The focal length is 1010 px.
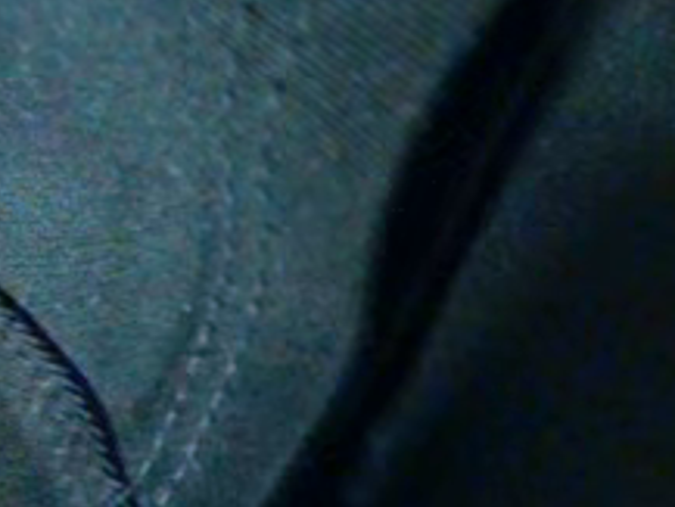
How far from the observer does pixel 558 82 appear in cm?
7.7

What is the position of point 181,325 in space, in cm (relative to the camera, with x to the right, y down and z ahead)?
(-1.5, 0.7, 10.2)

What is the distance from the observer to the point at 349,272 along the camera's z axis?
0.285ft

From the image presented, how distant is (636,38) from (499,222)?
1.8 cm

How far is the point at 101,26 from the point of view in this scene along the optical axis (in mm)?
100

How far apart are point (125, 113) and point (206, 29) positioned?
13mm

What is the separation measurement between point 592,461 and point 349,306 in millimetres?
24

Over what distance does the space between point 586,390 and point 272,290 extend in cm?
3.0

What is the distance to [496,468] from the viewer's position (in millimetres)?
85

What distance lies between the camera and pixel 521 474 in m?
0.084

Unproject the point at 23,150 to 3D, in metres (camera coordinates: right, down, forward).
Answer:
(-0.031, -0.010, 0.109)

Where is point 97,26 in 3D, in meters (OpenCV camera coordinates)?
(-0.022, -0.021, 0.100)

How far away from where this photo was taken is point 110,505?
11.2 centimetres

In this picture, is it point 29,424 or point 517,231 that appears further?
point 29,424

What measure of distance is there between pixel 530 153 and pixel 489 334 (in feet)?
0.050

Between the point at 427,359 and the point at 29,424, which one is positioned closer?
the point at 427,359

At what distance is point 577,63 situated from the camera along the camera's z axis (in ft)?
0.248

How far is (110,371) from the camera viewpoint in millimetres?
109

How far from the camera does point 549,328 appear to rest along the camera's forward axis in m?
0.080

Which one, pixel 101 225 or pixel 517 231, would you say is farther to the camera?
pixel 101 225

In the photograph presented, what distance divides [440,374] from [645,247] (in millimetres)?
21
